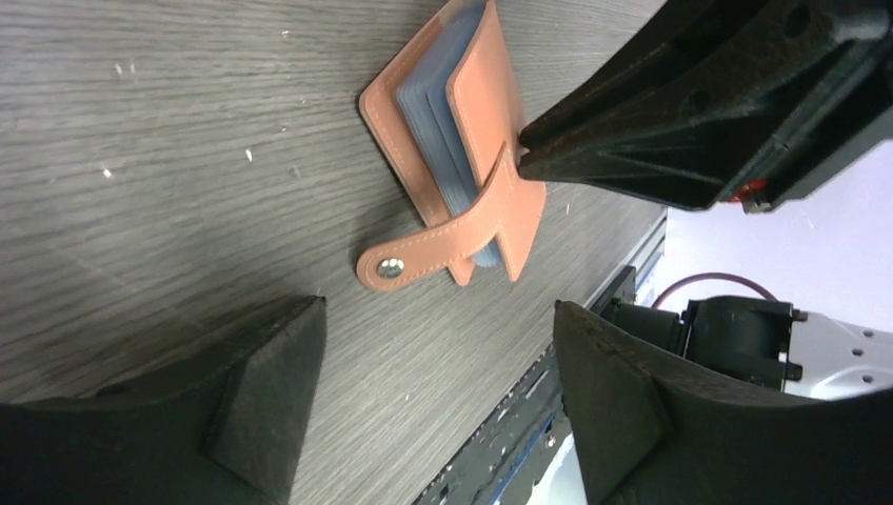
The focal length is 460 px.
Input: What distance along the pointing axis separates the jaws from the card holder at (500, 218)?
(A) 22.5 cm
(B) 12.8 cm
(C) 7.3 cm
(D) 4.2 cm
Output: D
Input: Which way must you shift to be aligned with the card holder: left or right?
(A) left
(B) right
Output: B
